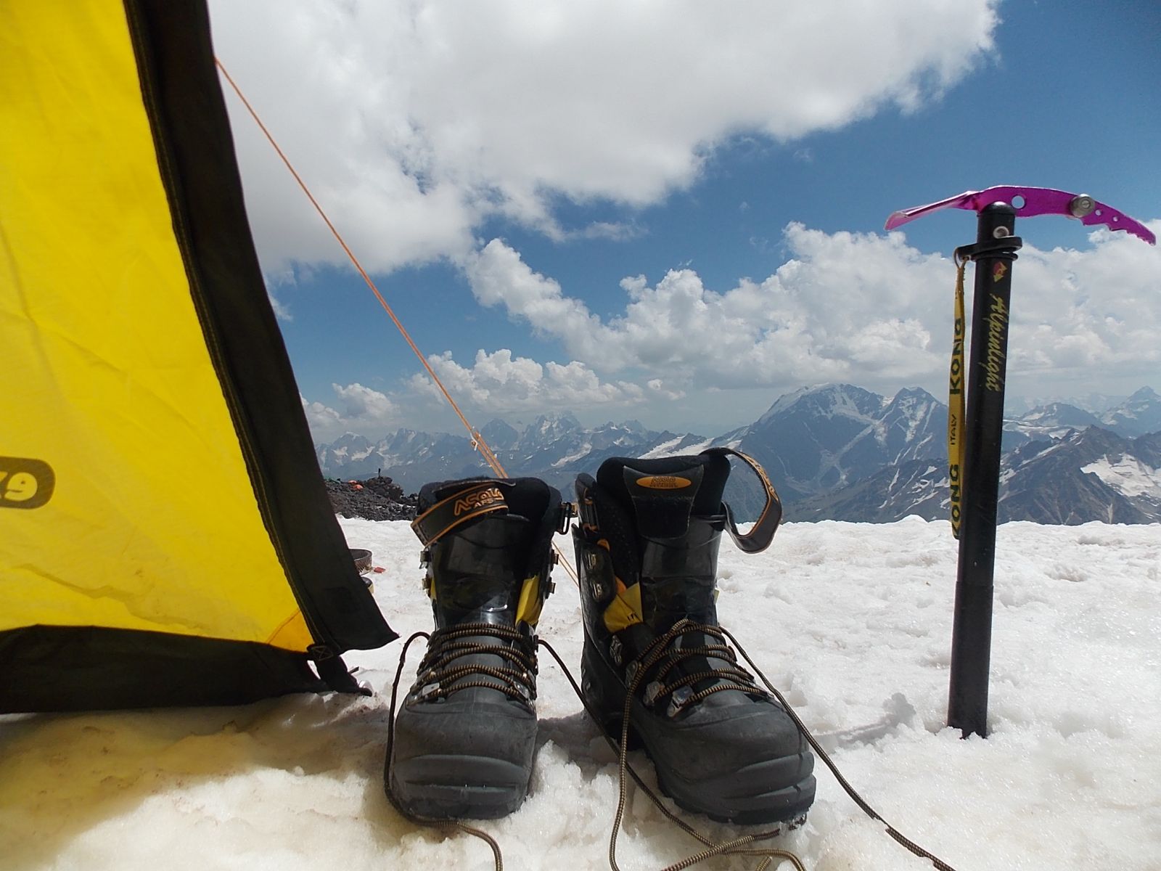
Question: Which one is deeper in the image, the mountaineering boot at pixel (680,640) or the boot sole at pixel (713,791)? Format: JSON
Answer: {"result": "mountaineering boot"}

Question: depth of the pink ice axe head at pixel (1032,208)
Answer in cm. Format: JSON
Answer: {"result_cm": 64.2}

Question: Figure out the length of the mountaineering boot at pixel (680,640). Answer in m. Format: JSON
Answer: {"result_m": 0.366}

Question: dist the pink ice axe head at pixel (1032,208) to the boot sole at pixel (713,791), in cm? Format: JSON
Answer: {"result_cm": 58.9}

